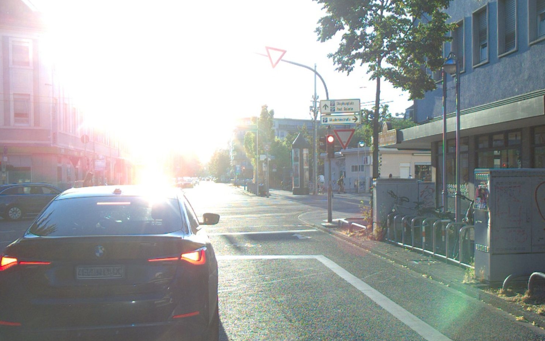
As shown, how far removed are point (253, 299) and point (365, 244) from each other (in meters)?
6.74

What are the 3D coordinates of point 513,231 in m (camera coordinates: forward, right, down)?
(8.62, 3.56, 0.86)

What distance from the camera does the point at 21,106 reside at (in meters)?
41.1

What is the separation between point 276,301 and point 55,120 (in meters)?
37.2

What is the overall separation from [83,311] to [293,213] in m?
22.8

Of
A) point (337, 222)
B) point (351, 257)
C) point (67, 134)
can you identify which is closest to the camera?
point (351, 257)

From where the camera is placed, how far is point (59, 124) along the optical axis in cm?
4142

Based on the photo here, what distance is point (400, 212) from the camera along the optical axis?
47.4 ft

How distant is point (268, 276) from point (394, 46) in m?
8.43

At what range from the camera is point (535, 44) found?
16.3 m

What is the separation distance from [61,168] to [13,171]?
4272 mm

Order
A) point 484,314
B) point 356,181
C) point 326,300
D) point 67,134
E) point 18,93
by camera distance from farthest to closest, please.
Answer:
point 356,181, point 67,134, point 18,93, point 326,300, point 484,314

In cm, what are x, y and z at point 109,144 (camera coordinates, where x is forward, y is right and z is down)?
(6493, -1733, -262)

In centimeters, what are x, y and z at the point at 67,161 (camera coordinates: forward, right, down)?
(4579, -1529, -63)

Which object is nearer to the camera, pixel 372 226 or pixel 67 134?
pixel 372 226

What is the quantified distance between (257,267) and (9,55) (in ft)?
117

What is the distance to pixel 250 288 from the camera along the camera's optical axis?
8.48 metres

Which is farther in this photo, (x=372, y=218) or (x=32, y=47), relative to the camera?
(x=32, y=47)

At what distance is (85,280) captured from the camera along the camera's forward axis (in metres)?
4.57

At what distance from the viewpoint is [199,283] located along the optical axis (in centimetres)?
472

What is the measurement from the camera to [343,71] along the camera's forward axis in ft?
52.8

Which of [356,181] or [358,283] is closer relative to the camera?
[358,283]

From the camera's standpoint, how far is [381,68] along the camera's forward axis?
624 inches
